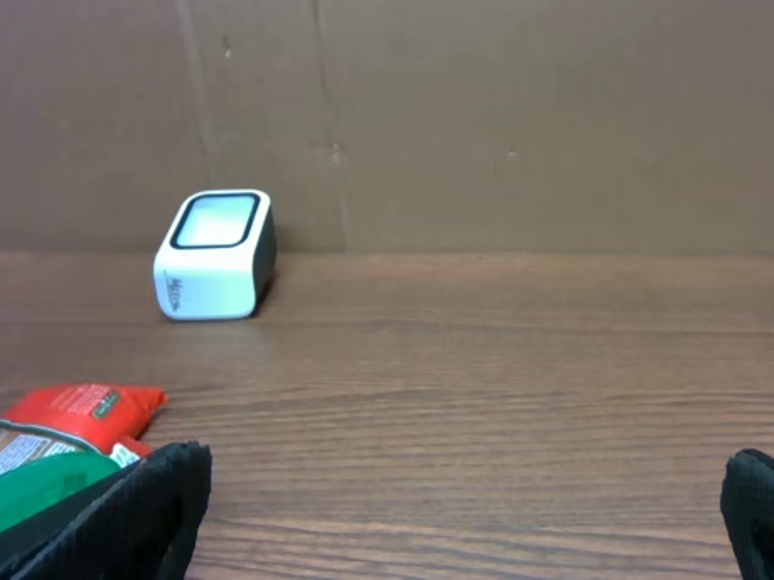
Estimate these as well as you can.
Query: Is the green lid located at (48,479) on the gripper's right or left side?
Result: Left
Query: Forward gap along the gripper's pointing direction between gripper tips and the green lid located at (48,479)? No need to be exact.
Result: Around 10 centimetres
